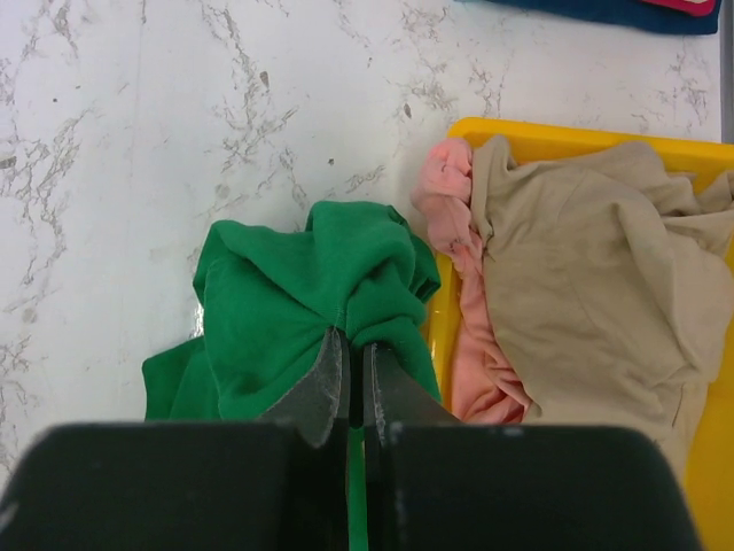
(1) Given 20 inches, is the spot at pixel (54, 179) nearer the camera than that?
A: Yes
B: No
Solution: A: Yes
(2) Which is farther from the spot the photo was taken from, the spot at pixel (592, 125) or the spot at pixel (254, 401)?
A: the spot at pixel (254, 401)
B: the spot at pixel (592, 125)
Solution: B: the spot at pixel (592, 125)
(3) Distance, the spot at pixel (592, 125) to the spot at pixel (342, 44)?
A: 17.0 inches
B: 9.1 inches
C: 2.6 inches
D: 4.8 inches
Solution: B: 9.1 inches
